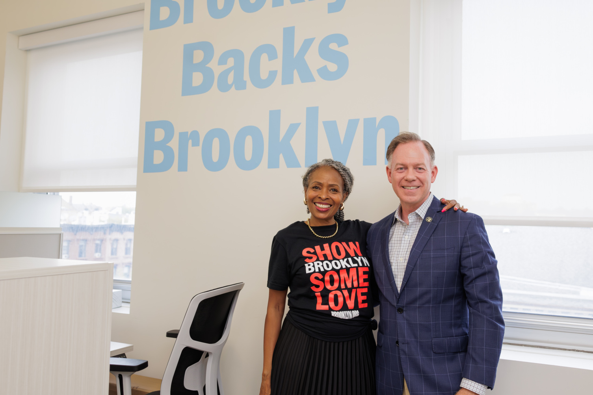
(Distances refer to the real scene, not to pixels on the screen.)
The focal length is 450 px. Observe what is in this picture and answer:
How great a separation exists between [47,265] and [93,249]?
3054 millimetres

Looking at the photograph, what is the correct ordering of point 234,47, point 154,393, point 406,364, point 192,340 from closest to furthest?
1. point 406,364
2. point 192,340
3. point 154,393
4. point 234,47

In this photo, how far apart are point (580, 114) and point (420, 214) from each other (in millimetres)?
1009

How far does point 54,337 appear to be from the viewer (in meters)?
0.69

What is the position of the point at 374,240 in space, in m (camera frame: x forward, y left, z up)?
(1.87, -0.32, -0.18)

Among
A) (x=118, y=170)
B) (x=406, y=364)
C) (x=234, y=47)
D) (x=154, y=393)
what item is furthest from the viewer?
(x=118, y=170)

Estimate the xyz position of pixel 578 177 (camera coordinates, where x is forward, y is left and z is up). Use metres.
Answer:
(2.00, -1.30, 0.09)

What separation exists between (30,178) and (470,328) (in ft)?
11.6

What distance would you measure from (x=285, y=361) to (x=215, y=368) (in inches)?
17.5

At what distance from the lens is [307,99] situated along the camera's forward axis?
8.08ft

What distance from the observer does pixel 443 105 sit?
2.33m

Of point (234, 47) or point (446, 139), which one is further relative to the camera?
point (234, 47)

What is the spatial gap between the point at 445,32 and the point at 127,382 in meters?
2.25

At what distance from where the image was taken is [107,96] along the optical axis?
3417 millimetres

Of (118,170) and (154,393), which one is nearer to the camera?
(154,393)

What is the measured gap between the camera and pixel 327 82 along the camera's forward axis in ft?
7.92

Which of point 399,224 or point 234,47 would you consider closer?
point 399,224

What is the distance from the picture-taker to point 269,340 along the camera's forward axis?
195 centimetres

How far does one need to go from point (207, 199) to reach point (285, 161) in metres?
0.57

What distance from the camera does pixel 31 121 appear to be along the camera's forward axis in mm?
3781

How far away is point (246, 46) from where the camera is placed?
8.77 feet

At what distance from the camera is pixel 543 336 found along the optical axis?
2.08 meters

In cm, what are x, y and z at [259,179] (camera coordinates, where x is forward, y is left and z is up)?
(258, 21, 10)
